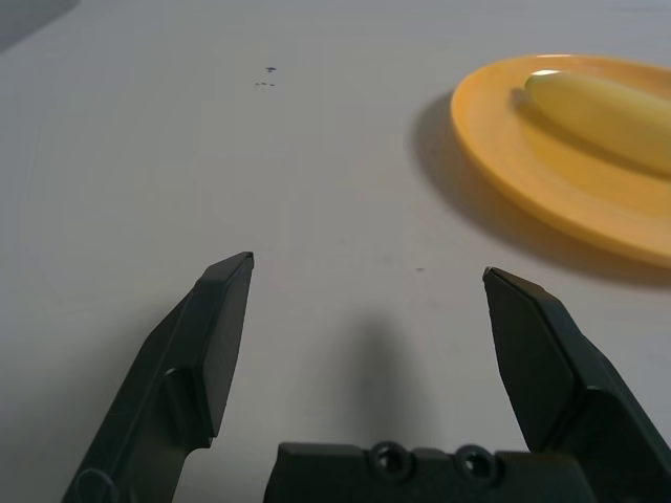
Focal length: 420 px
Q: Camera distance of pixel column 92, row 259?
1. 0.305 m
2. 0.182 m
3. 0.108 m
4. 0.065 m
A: 2. 0.182 m
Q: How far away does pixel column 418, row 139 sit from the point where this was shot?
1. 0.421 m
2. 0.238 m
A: 2. 0.238 m
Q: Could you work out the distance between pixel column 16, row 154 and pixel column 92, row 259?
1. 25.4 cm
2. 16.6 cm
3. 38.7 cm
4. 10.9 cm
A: 4. 10.9 cm
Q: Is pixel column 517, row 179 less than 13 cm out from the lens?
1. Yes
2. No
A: 2. No
